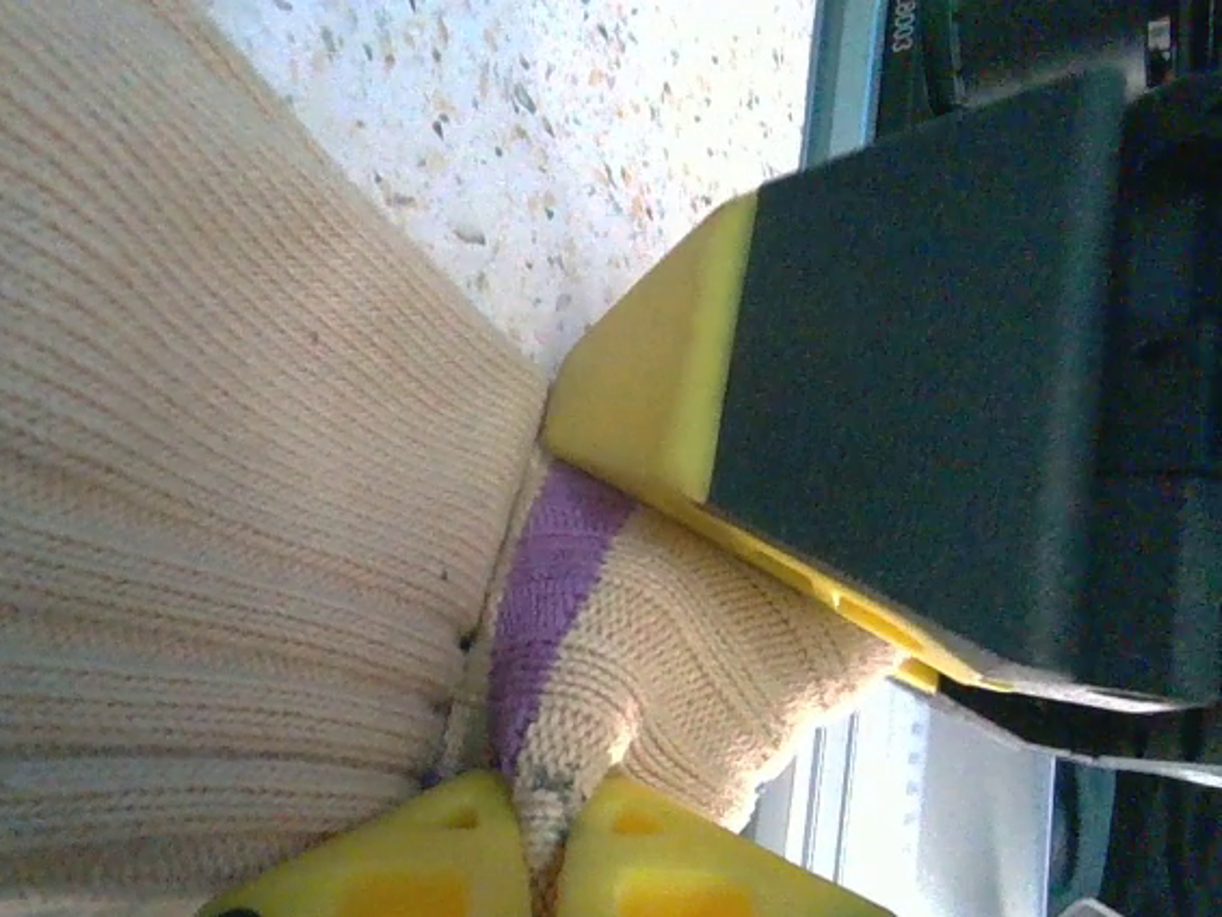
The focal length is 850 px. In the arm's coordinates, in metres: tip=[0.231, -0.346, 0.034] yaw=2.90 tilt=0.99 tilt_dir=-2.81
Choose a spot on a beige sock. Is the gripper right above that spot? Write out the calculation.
Beige sock: pixel (120, 541)
Going straight down, the gripper lands at: (409, 787)
Offset right in the picture ≈ -0.036 m
Offset up in the picture ≈ 0.032 m
Picture right, in the arm's axes = (cos(yaw), sin(yaw)) = (cos(2.90), sin(2.90)) = (-0.971, 0.239)
Picture up, in the arm's axes = (-sin(yaw), cos(yaw)) = (-0.239, -0.971)
Move = offset right * picture right + offset up * picture up = -0.036 * (-0.971, 0.239) + 0.032 * (-0.239, -0.971) = (0.027, -0.040) m
Goal = tip + move = (0.231, -0.346) + (0.027, -0.040) = (0.258, -0.386) m
Length of the move = sqrt(0.027^2 + (-0.040)^2) = 0.048 m
Lined up (within 0.02 m)? 0.048 >= 0.02, so no
